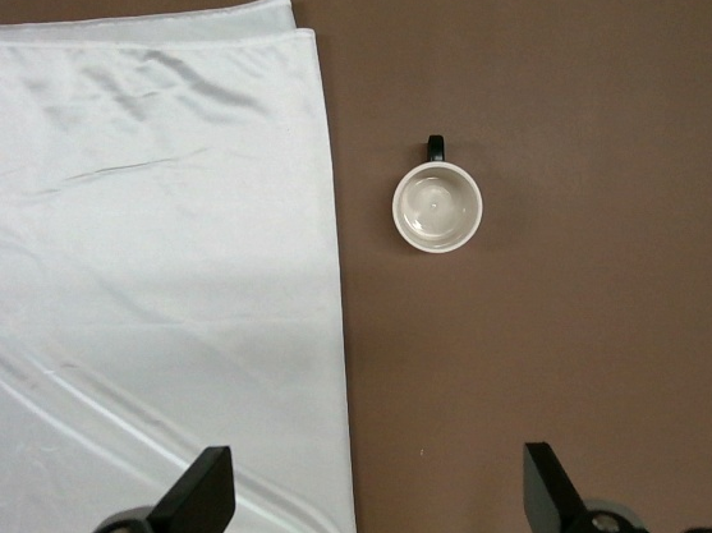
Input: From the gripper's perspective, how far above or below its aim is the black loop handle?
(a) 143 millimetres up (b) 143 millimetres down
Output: (a) 143 millimetres up
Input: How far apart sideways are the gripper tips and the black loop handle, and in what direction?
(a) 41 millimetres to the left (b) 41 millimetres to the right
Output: (b) 41 millimetres to the right
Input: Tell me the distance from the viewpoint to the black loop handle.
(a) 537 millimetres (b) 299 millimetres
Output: (a) 537 millimetres
